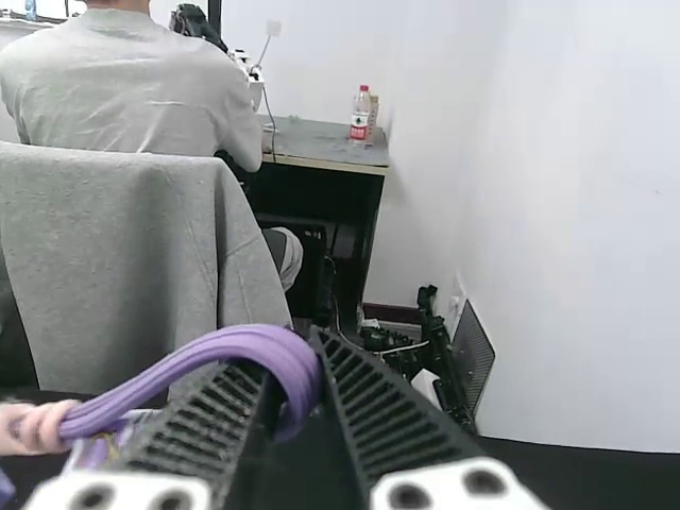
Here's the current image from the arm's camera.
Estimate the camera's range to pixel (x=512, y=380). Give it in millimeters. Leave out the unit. 1114
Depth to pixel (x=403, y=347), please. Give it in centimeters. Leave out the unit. 174.7
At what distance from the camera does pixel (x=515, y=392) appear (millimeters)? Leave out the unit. 1093
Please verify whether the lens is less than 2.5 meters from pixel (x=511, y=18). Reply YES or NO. YES.
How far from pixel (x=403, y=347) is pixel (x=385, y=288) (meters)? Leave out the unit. 0.295
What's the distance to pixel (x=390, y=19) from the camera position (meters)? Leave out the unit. 1.714
